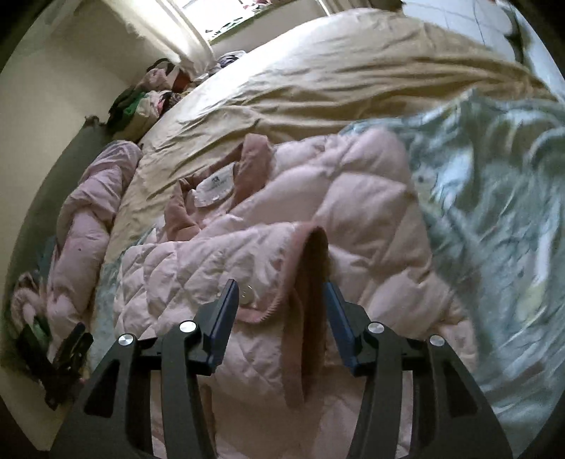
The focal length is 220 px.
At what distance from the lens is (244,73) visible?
0.705 metres

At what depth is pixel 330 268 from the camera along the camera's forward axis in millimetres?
159

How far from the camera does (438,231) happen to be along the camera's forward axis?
0.158 meters

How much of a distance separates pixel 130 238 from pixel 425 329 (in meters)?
0.721

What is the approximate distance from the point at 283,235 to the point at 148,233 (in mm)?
436

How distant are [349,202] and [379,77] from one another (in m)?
0.310

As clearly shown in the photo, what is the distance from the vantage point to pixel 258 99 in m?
0.473

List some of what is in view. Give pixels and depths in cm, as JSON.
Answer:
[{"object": "jacket", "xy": [360, 198], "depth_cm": 16.3}]

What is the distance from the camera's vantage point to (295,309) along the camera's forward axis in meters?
0.140

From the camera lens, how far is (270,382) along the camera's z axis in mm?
128

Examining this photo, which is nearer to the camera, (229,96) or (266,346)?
(266,346)

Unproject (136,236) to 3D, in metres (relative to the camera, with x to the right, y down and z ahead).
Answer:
(-0.419, 0.013, 0.527)

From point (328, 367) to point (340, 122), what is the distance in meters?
0.310

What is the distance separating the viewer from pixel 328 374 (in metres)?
0.143

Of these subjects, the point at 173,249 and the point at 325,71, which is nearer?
the point at 173,249

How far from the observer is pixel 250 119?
0.432 m

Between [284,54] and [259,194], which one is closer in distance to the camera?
[259,194]

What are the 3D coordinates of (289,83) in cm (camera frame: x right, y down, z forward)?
(2.0, -35.1, 42.6)
